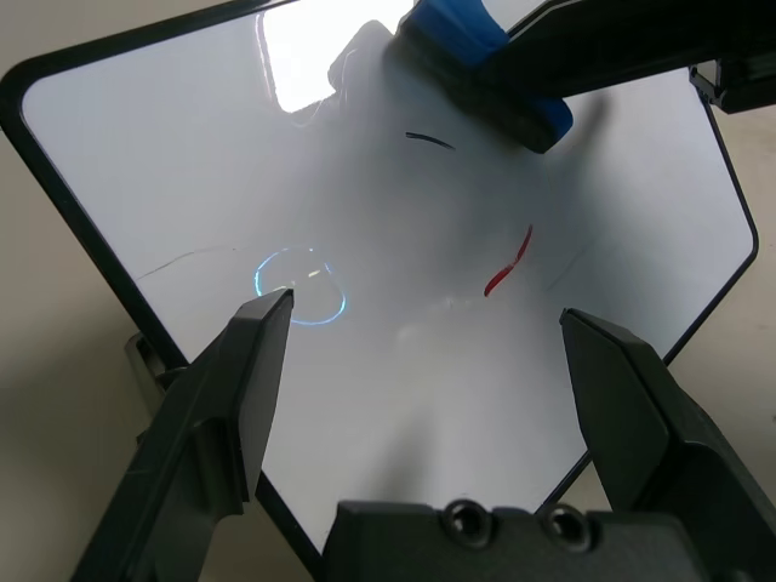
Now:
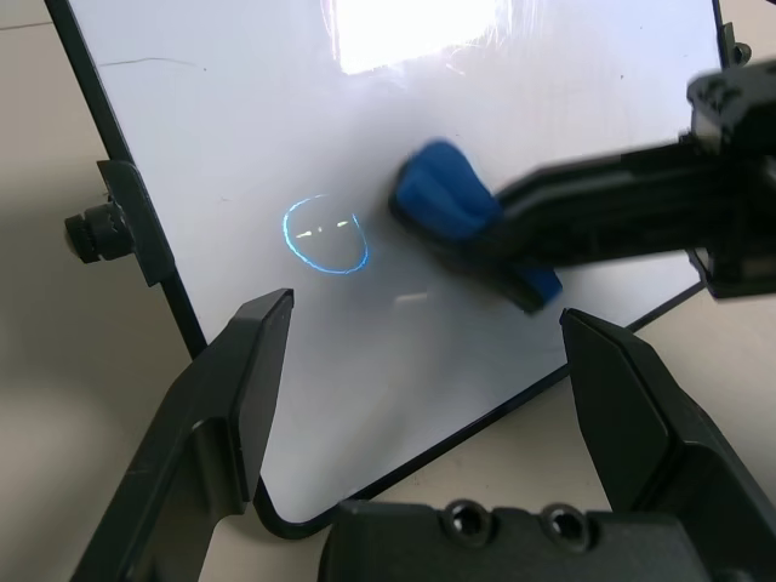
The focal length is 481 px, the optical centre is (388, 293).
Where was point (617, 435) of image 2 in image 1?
on the gripper
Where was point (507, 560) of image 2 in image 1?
on the gripper
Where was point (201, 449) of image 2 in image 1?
on the gripper
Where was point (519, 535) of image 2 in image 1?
on the gripper
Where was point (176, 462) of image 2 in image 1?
on the gripper
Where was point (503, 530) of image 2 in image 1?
on the gripper
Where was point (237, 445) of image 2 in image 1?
on the gripper
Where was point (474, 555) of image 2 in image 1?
on the gripper
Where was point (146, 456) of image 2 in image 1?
on the gripper
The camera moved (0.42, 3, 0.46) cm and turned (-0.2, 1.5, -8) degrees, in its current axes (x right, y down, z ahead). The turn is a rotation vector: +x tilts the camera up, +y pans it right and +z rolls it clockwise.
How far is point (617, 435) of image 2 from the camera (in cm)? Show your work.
In image 1: it moves with the camera, so can't triangulate
Estimated depth ≈ 9.3 cm
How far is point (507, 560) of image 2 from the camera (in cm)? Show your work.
In image 1: it moves with the camera, so can't triangulate
Estimated depth ≈ 5.4 cm
